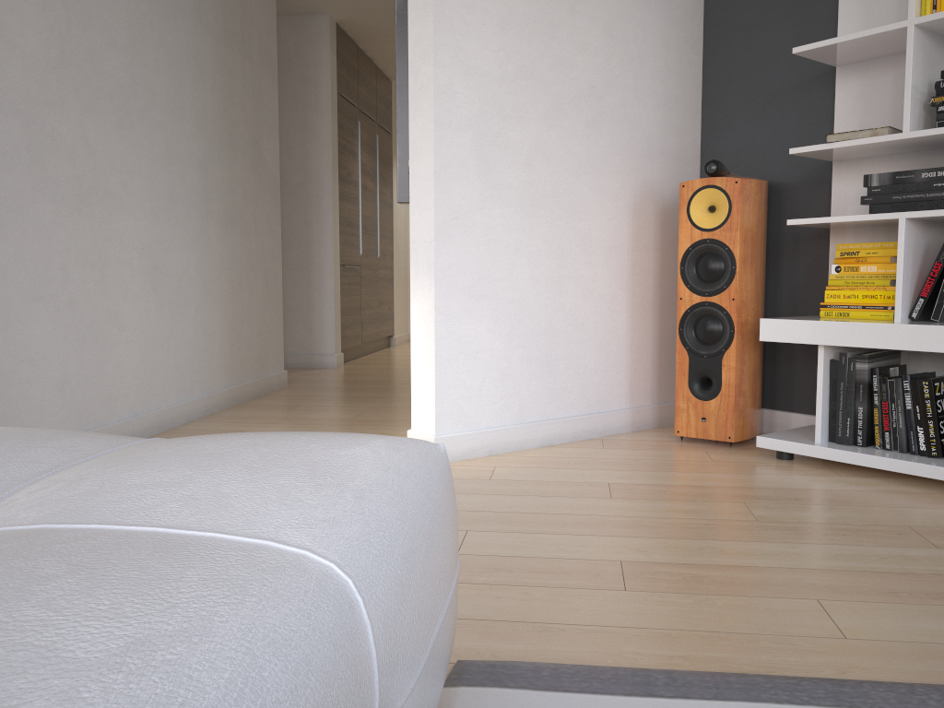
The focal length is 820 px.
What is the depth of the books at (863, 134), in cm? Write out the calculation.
Edge pixels: (825, 139), (899, 129)
True size: about 25.8 cm
Size in the image = sqrt((899 - 825)^2 + (139 - 129)^2) = 75 px
Depth = focal length * true size / size in the image = 820 * 25.8 / 75 = 282.1 cm
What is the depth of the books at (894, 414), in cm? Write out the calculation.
Edge pixels: (891, 377), (895, 451)
True size: about 24.2 cm
Size in the image = sqrt((895 - 891)^2 + (451 - 377)^2) = 74 px
Depth = focal length * true size / size in the image = 820 * 24.2 / 74 = 268.2 cm
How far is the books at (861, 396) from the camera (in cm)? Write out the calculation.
Edge pixels: (869, 351), (867, 446)
True size: about 32.8 cm
Size in the image = sqrt((869 - 867)^2 + (446 - 351)^2) = 95 px
Depth = focal length * true size / size in the image = 820 * 32.8 / 95 = 283.1 cm
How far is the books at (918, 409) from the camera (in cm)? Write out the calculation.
Edge pixels: (919, 372), (919, 455)
True size: about 26.8 cm
Size in the image = 455 - 372 = 83 px
Depth = focal length * true size / size in the image = 820 * 26.8 / 83 = 264.8 cm
